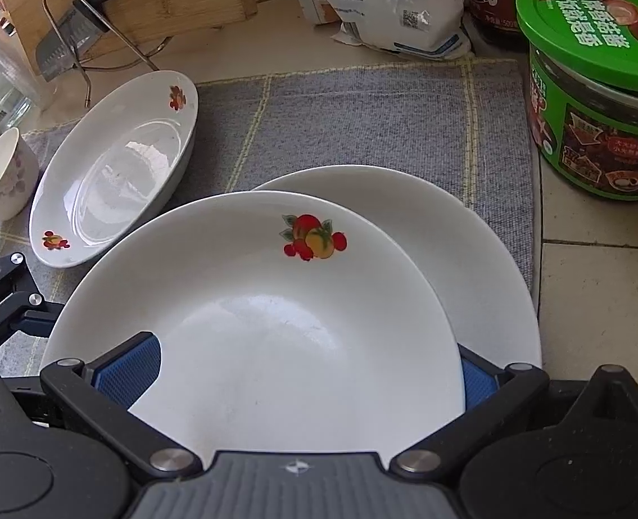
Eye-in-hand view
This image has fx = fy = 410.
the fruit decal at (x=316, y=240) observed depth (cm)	15
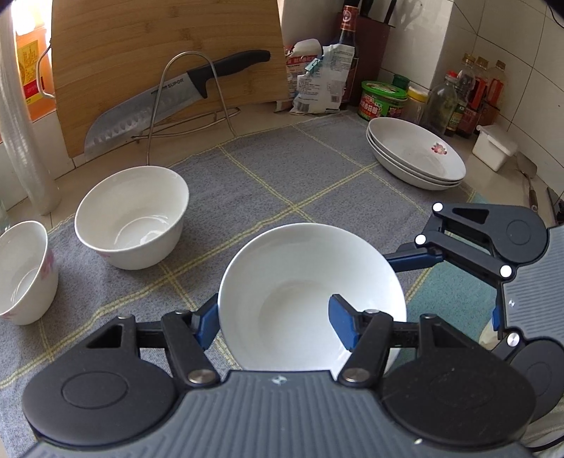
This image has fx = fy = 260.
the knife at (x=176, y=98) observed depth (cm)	29
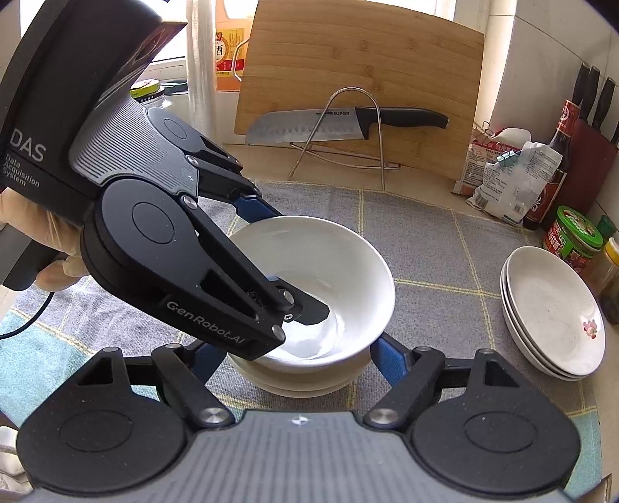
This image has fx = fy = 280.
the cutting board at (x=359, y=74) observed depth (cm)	33
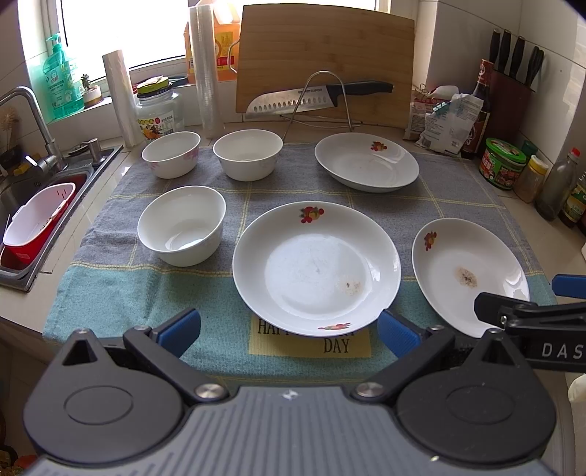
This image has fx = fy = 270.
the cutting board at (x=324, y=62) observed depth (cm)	44
